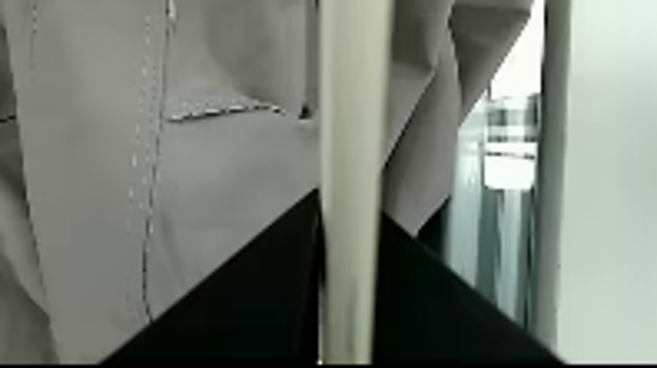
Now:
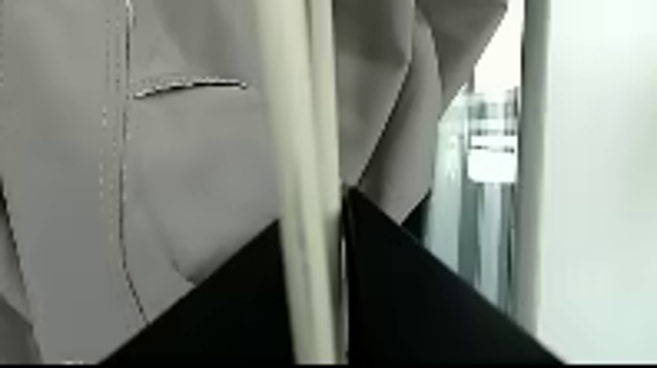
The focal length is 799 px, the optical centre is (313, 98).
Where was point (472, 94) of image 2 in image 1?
[492, 101]
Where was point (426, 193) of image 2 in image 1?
[445, 200]
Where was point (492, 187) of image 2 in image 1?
[512, 193]
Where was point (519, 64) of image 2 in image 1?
[539, 73]
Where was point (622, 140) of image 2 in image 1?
[643, 148]
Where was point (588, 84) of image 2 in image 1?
[610, 91]
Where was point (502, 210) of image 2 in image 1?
[522, 217]
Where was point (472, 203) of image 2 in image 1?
[492, 210]
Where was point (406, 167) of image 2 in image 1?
[426, 173]
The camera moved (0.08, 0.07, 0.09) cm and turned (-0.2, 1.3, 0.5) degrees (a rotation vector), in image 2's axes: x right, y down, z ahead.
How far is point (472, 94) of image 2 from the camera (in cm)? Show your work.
Same point in image 1: (492, 101)
Lens distortion: small
Without the rotation = (492, 101) rotated by (0.2, -1.3, -0.5) degrees = (473, 97)
Disparity in y = 97 - 94 = 3 px, too small to triangulate
Estimated depth ≈ 29.5 cm
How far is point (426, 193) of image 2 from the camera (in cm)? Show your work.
Same point in image 1: (445, 200)
Lens distortion: small
Without the rotation = (445, 200) rotated by (0.2, -1.3, -0.5) degrees = (427, 196)
Disparity in y = 196 - 193 = 3 px, too small to triangulate
Estimated depth ≈ 28.6 cm
